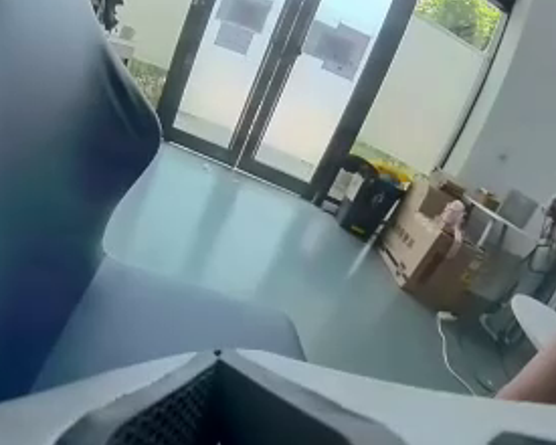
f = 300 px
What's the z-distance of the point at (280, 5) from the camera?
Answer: 226.9 centimeters
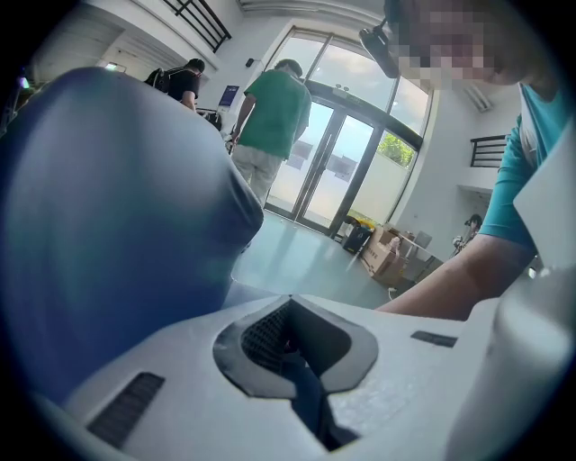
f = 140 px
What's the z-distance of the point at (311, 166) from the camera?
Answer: 242.4 centimeters
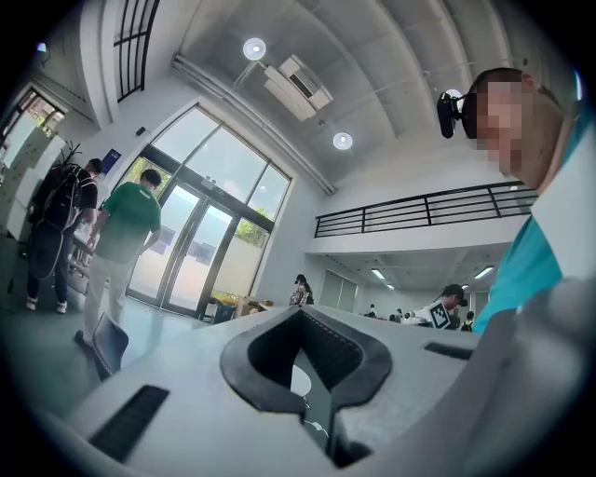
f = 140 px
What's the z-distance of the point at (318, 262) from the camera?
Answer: 469.3 centimeters
